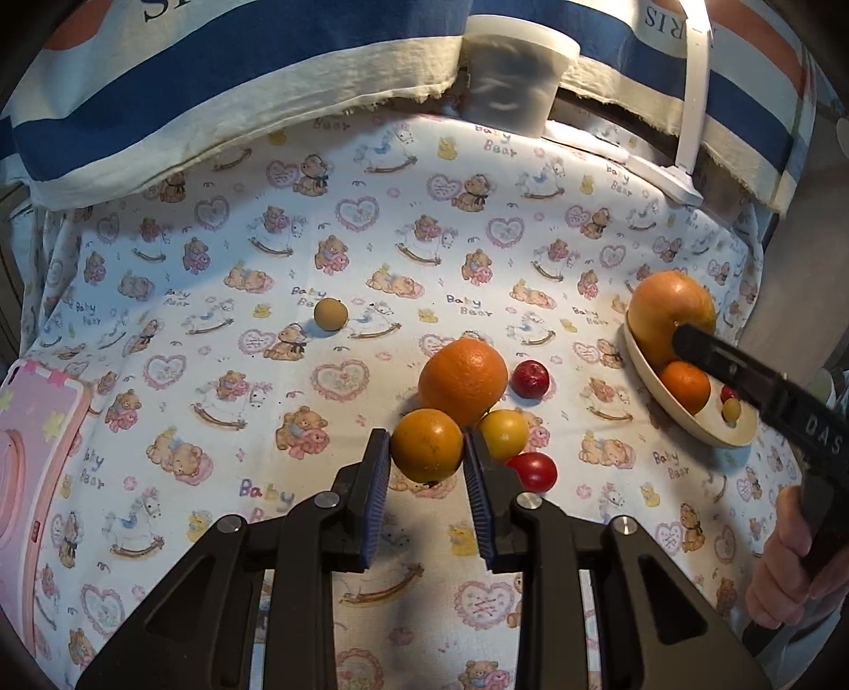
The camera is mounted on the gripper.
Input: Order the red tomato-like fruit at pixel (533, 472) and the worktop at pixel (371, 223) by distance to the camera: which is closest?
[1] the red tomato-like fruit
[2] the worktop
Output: 1
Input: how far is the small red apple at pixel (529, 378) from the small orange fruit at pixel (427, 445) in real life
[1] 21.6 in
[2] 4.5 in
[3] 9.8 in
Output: 2
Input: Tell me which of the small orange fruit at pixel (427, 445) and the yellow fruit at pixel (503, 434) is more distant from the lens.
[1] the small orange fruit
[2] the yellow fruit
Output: 2
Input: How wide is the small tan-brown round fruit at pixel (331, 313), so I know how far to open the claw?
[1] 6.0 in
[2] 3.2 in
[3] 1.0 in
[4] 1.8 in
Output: 3
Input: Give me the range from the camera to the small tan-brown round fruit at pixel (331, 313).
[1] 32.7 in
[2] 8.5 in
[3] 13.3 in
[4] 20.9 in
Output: 2
